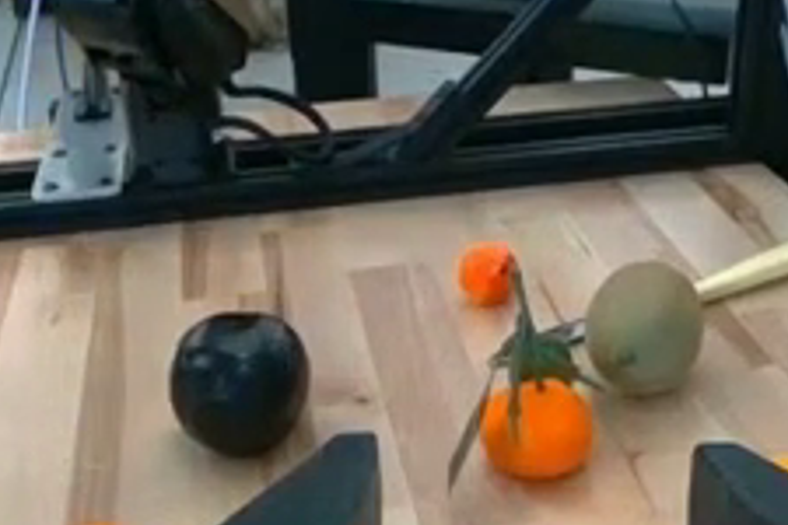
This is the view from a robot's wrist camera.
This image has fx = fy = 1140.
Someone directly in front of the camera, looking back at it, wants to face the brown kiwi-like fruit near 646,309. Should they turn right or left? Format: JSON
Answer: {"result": "left"}
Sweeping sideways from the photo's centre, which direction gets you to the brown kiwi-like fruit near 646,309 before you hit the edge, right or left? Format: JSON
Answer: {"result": "right"}
